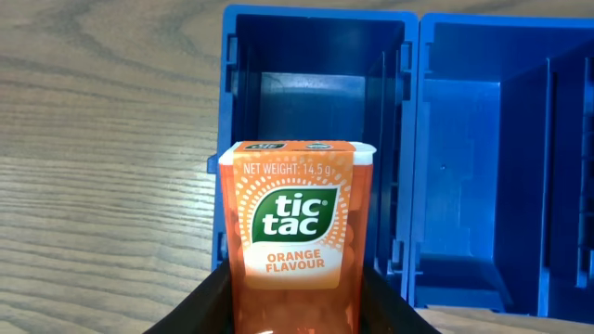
Distance of the orange candy box at 297,231 from camera < 10 cm?
Yes.

Please tell me the depth of the spot at pixel 135,288 as seen from the camera. Tell me briefly.
It's 23.0 cm away.

Looking at this photo, what's the depth of the blue tray at 316,102? Tell me briefly.
Around 22.3 cm.

